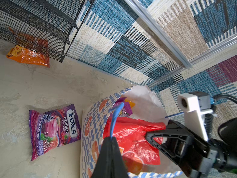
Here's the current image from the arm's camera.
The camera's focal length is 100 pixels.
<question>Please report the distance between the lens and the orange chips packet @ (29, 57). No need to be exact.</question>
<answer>about 40 cm</answer>
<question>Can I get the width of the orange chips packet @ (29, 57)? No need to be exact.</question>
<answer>about 5 cm</answer>
